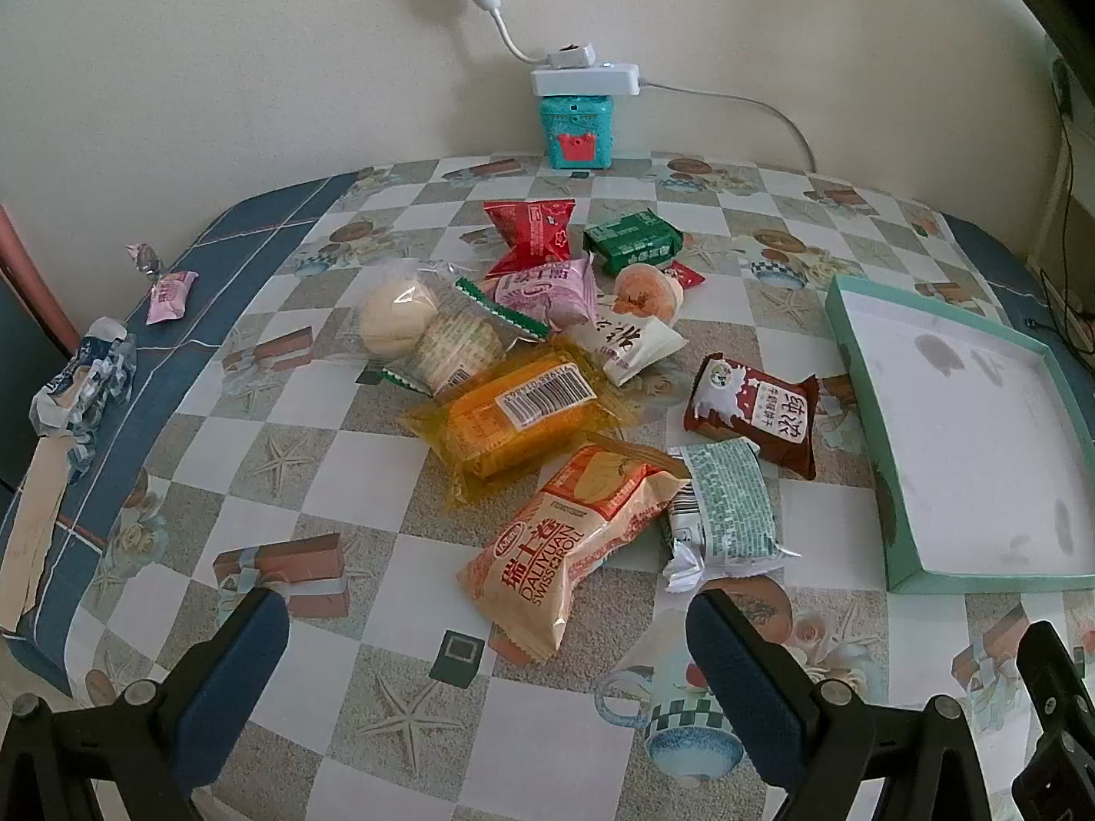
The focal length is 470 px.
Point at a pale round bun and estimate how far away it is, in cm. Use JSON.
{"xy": [399, 312], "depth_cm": 29.0}
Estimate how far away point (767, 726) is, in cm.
6.6
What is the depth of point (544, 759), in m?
0.170
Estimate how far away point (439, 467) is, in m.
0.266
